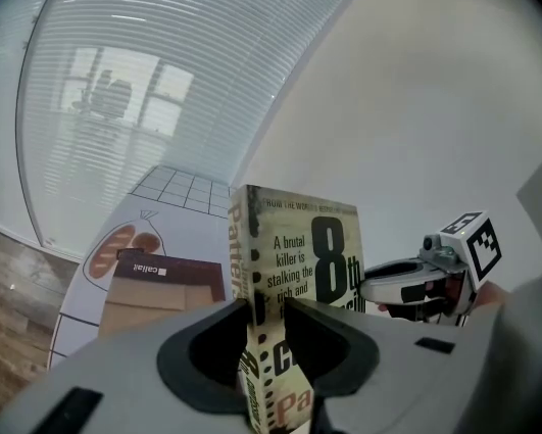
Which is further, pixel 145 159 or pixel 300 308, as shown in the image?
pixel 145 159

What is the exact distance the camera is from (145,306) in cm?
13.2

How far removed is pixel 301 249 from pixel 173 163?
0.561m

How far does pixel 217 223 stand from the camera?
0.382m

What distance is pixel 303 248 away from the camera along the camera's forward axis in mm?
129

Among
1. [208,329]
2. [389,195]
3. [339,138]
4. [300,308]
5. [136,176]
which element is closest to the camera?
[208,329]

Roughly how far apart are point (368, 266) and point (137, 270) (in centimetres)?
51.6

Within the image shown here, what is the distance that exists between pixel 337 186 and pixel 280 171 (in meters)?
0.232

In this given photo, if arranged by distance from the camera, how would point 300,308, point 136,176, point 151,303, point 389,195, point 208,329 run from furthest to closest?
point 136,176
point 389,195
point 151,303
point 300,308
point 208,329

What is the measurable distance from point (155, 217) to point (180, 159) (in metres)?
0.295

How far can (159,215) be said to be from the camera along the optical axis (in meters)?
0.292

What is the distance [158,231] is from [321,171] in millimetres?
612

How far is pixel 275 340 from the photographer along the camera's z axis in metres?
0.102

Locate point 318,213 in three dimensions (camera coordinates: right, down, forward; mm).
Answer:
(46, -3, 145)

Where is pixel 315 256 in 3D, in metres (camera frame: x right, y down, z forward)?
(0.041, 0.036, 0.135)

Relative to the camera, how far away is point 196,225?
33.5 cm

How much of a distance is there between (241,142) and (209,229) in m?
0.352

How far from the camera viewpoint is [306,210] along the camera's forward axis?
0.137 m

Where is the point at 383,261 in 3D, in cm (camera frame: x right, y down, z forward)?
(30.4, 11.7, 35.7)

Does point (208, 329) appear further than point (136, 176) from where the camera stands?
No

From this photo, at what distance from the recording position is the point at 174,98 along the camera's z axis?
1.197 feet

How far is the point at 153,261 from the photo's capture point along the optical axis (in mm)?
182

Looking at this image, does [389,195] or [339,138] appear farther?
[339,138]
